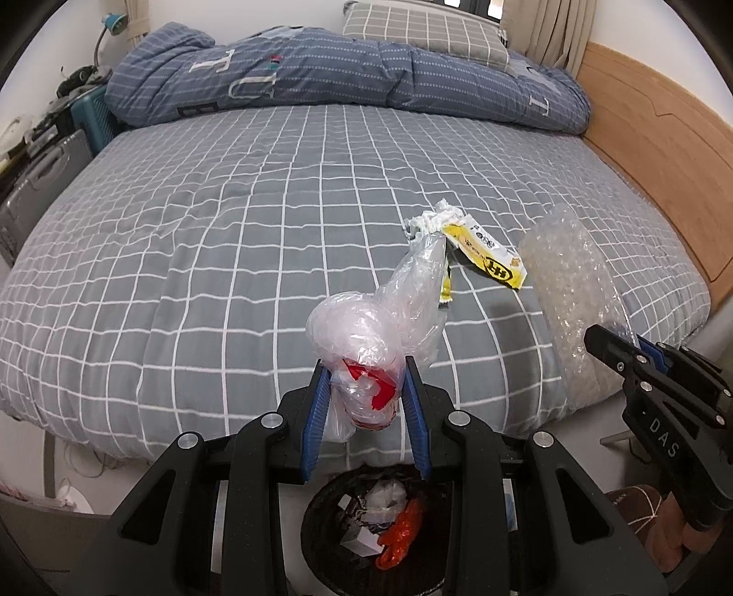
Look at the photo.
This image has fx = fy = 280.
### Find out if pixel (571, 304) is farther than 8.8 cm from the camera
yep

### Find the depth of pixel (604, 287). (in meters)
0.136 m

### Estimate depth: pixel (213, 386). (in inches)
7.8 in

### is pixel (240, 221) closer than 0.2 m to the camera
nope

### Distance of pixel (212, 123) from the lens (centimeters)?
59.6 cm

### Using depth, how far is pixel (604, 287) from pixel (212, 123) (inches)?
35.3 in

